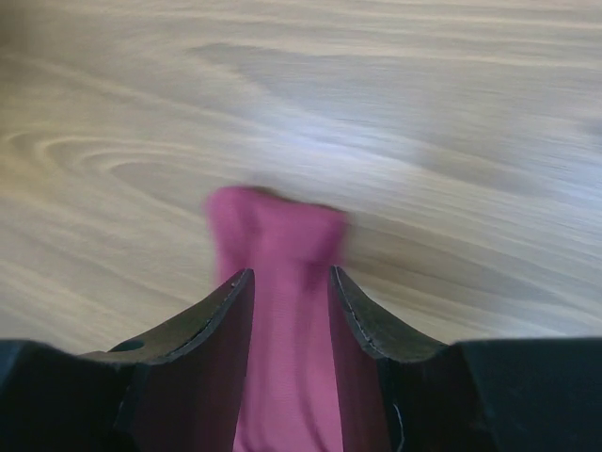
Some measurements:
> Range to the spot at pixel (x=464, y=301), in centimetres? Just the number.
17.1
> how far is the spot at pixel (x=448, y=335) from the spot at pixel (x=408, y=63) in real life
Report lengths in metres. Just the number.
0.126
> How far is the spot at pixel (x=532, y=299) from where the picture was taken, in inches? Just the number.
6.3
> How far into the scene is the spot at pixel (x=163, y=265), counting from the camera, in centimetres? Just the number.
23.1
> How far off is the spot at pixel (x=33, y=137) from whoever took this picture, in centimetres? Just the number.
25.3
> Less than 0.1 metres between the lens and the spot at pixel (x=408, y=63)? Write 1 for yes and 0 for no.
0
